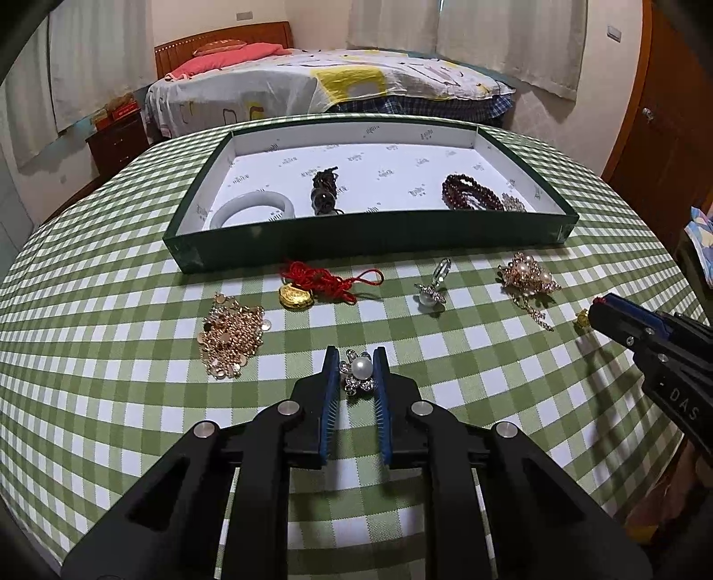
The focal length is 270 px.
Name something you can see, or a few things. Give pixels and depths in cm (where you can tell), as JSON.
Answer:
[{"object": "white bangle", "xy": [254, 208]}, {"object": "worktop", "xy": [490, 357], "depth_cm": 14.1}, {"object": "tray", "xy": [357, 246], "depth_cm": 17.9}, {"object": "woven checked cloth", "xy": [134, 379], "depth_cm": 11.9}, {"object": "glossy pearl brooch", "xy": [359, 373], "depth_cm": 12.4}]

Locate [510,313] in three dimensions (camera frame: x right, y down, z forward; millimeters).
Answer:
(101, 17, 160)

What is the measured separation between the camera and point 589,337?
0.482ft

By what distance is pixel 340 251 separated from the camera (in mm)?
181

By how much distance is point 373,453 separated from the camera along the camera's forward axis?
0.109 meters

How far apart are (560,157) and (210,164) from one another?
61.4 cm

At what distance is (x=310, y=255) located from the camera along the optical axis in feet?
0.588

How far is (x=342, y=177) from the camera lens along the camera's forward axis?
25.5 cm

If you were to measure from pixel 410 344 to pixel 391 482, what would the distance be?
0.074m

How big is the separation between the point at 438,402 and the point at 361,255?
0.355ft

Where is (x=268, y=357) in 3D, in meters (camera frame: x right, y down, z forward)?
(-0.047, 0.037, 0.138)

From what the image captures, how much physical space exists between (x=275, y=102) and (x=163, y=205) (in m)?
0.473

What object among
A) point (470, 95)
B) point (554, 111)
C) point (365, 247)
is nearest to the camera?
point (365, 247)

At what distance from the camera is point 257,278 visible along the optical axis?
0.566 ft

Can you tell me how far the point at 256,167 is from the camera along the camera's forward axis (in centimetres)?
27.4

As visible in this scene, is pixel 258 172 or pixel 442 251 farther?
pixel 258 172

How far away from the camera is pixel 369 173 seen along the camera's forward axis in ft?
0.866

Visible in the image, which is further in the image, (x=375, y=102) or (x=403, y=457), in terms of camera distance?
(x=375, y=102)
